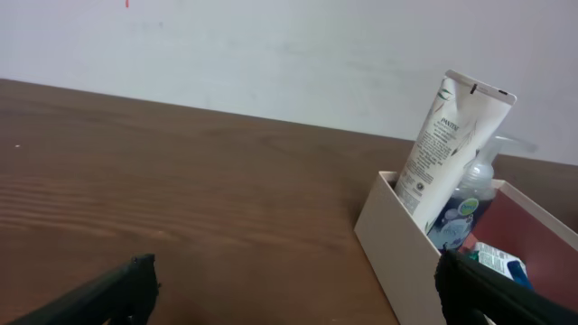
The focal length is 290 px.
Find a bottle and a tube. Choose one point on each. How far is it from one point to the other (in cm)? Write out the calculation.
Bottle: pixel (468, 203), depth ≈ 31.4 cm
Tube: pixel (472, 105), depth ≈ 24.4 cm
Difference in the image plane ≈ 10.0 cm
Depth difference = 31.4 − 24.4 = 7.0 cm
Total distance = √(difference in the image plane² + depth difference²) = √(10.0² + 7.0²) = 12.2 cm
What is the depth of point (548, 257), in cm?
31.9
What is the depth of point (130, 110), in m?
0.514
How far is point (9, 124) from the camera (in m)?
0.407
